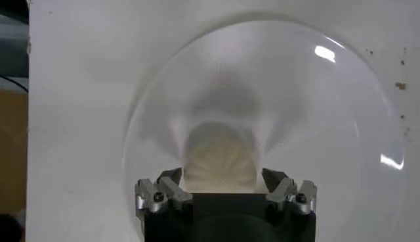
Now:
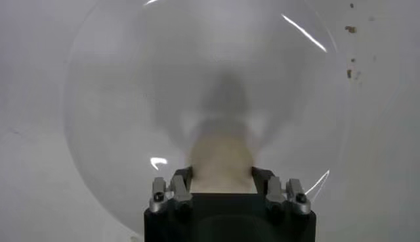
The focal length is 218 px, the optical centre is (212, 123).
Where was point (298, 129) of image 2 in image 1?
[349, 185]
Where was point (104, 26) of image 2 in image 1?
[165, 89]
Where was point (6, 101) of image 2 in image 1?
[64, 159]
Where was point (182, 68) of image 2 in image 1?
[237, 127]
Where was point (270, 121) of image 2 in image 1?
[320, 178]
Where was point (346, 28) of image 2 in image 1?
[397, 85]
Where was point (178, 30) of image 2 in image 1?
[235, 89]
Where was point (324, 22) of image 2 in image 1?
[375, 79]
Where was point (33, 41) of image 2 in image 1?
[91, 100]
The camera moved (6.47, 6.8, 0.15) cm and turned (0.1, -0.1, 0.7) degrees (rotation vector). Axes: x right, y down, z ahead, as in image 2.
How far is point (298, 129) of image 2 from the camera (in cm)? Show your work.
In image 1: (349, 185)
Lens distortion: small
With the camera's turn undone = (349, 185) rotated by (-0.1, 0.1, -0.7) degrees = (350, 184)
Disparity in y = 184 - 129 = 55 px
Pixels from centre = 184 - 123 = 61 px
Depth = (focal length * move down - pixels from centre * move ahead) / disparity = (218 * 6.8 - 61 * 0.15) / 55 = (1482.4 - 9.15) / 55 = 1473.25 / 55 = 26.8 cm
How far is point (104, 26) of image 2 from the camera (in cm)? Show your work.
In image 1: (165, 89)
Lens distortion: small
With the camera's turn undone = (165, 89) rotated by (-0.1, 0.1, -0.7) degrees = (165, 90)
Disparity in y = 90 - 26 = 64 px
Pixels from centre = 90 - 123 = -33 px
Depth = (focal length * move down - pixels from centre * move ahead) / disparity = (218 * 6.8 - (-33) * 0.15) / 64 = (1482.4 - (-4.95)) / 64 = 1487.35 / 64 = 23.2 cm
